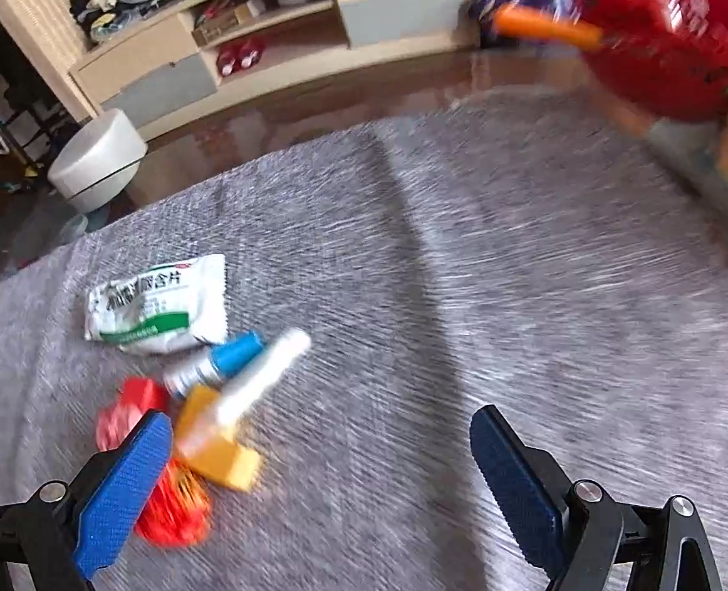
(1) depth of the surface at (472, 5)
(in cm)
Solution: 104.6 cm
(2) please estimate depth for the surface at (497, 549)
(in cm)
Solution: 12.6 cm
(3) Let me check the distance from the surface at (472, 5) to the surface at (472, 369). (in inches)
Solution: 55.8 in
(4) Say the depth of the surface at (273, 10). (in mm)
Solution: 1115 mm
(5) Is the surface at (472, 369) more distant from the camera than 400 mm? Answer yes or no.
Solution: No
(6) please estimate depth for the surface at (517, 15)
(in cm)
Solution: 22.8 cm
